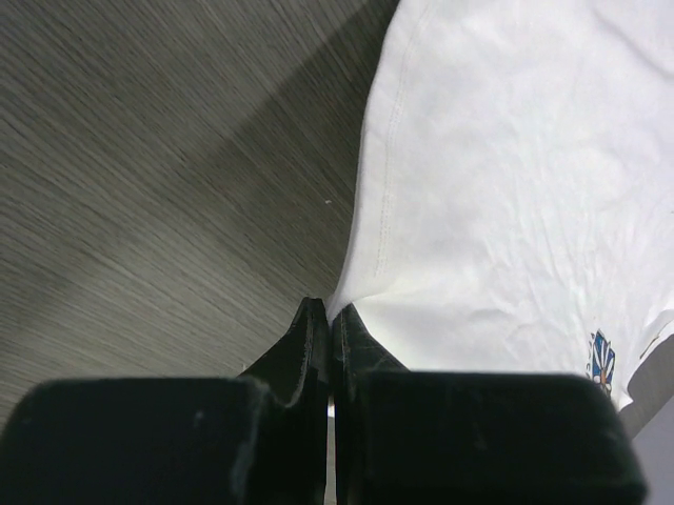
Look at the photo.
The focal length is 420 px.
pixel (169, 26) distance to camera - 6.6 inches
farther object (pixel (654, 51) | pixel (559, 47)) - pixel (654, 51)
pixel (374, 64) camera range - 8.5 inches
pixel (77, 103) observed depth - 6.5 inches
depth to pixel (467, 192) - 10.4 inches
